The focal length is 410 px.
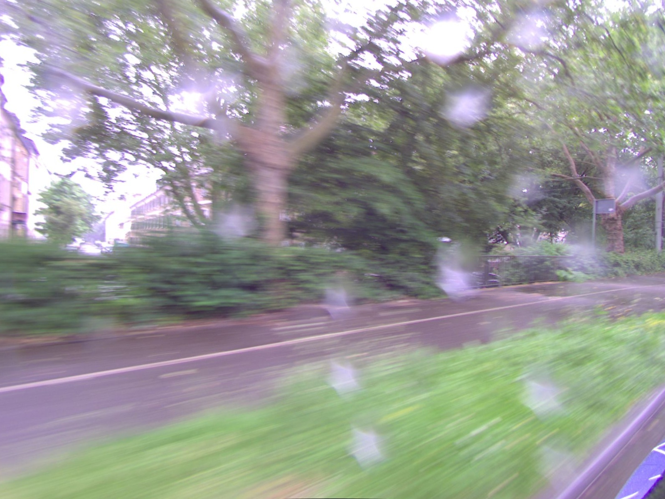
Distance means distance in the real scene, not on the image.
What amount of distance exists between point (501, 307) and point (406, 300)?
78.1 inches

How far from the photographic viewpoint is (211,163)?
931 cm

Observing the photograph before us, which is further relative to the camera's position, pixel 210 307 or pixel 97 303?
pixel 210 307

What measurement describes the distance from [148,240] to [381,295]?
491 centimetres

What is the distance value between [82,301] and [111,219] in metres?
1.12

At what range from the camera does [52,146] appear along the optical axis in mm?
22204

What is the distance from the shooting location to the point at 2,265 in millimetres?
4874

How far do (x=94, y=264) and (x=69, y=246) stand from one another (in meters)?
0.46

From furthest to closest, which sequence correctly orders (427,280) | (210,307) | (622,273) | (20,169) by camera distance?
(20,169) → (622,273) → (427,280) → (210,307)

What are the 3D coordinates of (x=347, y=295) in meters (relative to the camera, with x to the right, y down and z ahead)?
(0.30, 0.89, 8.24)

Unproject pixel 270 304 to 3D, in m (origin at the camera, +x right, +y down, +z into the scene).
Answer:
(-1.06, 0.90, 7.11)

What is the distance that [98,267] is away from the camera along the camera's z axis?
5.57 meters

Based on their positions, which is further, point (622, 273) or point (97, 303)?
point (622, 273)

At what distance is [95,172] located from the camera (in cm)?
2204

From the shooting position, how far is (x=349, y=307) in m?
7.82

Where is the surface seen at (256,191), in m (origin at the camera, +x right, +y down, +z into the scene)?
(-1.43, -1.06, 7.75)

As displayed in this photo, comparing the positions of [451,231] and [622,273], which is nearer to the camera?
[451,231]

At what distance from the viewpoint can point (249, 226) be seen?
6.96 m

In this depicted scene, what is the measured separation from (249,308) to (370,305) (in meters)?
2.57

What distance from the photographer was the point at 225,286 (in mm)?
6640

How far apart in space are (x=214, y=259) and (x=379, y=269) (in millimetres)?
3776

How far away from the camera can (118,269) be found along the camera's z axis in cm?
567

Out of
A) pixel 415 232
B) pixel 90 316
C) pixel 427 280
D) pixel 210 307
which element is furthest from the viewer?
pixel 427 280
